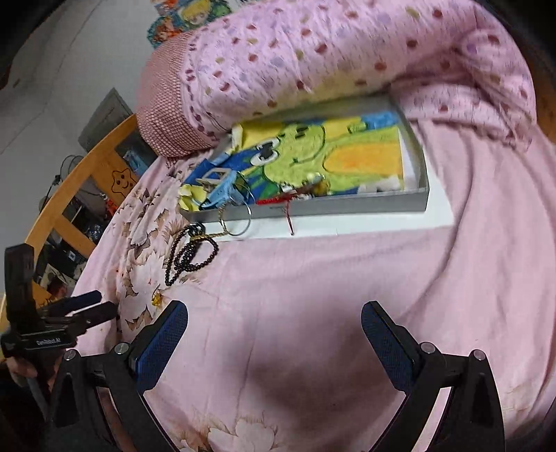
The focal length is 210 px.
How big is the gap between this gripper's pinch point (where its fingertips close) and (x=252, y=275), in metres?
0.102

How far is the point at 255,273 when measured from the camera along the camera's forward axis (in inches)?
8.97

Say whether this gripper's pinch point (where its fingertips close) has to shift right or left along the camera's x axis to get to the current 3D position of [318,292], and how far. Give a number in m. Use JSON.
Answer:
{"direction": "right", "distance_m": 0.039}

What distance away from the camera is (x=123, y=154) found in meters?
1.312

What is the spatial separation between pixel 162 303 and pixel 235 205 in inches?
6.73

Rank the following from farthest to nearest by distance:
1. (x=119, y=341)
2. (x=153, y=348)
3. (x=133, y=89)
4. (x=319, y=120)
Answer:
1. (x=133, y=89)
2. (x=319, y=120)
3. (x=119, y=341)
4. (x=153, y=348)

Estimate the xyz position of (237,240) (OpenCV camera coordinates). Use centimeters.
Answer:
(-4.6, -0.2, 26.8)

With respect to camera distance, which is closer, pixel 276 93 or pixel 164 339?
pixel 164 339

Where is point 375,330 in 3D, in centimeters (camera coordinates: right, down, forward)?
(5.0, 4.3, 9.0)

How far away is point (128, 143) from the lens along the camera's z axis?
1294 millimetres

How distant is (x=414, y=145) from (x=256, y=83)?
0.263 metres

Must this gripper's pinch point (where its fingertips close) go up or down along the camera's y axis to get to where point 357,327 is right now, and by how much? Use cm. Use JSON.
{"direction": "down", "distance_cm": 3.1}

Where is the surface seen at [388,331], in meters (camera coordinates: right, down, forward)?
(0.050, 0.039, 0.077)

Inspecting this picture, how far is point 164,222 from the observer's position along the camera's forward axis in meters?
0.378

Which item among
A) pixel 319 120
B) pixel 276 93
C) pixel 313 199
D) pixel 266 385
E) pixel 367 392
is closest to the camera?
pixel 367 392

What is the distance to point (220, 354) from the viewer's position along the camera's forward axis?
0.605ft

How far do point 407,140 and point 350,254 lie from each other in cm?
19.1

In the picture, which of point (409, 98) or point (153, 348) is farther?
point (409, 98)

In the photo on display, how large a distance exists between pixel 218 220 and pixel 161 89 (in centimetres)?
39.5

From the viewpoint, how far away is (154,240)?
353 mm

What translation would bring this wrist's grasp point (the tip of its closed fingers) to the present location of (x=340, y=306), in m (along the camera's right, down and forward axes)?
(0.055, 0.018, 0.040)

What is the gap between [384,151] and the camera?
249mm

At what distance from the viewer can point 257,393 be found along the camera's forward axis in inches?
5.89

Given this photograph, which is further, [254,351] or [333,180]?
[333,180]

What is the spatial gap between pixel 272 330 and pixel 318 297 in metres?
0.050

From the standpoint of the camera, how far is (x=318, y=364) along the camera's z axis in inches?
5.81

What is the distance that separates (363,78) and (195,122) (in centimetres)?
33.7
